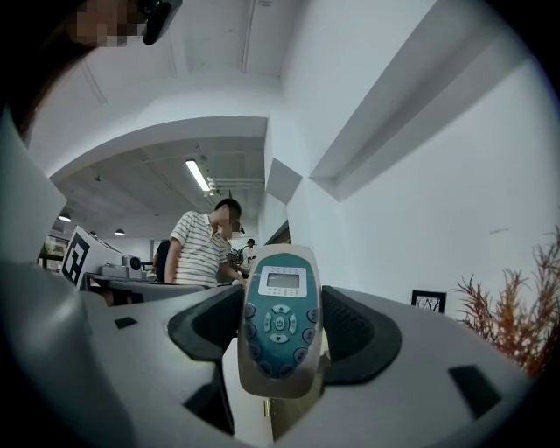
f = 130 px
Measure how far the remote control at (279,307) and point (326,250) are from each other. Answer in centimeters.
approximately 56.7 centimeters

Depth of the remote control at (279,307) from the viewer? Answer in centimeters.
approximately 8.0 centimeters

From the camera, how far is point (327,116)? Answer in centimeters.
approximately 45.4 centimeters

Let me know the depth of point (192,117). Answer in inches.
approximately 30.3 inches

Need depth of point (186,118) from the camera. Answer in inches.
approximately 29.8 inches

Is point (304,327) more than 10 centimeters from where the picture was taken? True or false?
false

